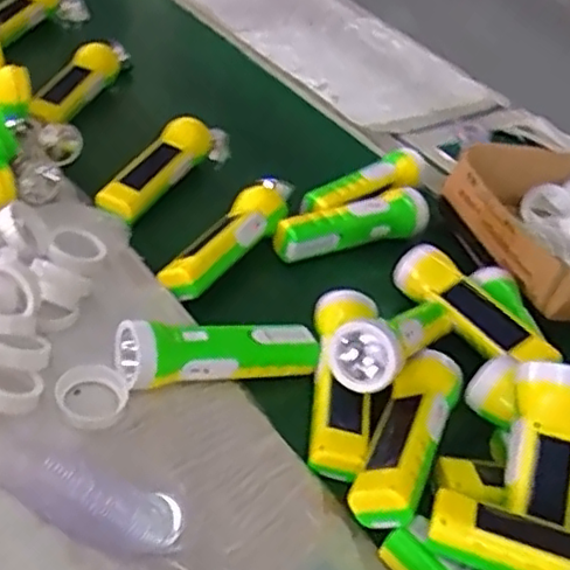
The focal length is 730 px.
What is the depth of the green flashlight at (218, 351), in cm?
57.7
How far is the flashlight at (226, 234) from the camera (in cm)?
68.3
